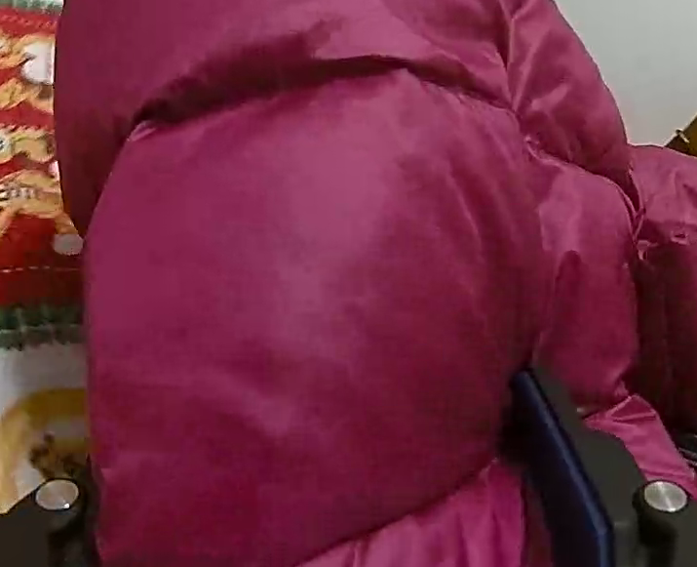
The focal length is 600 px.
### Depth check: which is nearer the camera, the point at <289, 361> or the point at <557, 398>?
Looks like the point at <289, 361>.

### What depth would a depth sensor at the camera report for the point at <392, 286>?
I'd estimate 8.4cm.

### Any idea how far the point at <289, 361> is from the point at <557, 398>?
Estimated: 4.9cm.

### How far away does the point at <116, 148> sit from the point where this was shot?
It's 9.1cm away.

### I'm checking: the point at <244, 63> further than 20cm from the camera? (Y/N)
N

### Depth of the point at <525, 230> from the viewer?
Its depth is about 10.1cm.

### Tell me how far into the scene the point at <482, 263> sits, measured from the camera.
It's 9.4cm away.

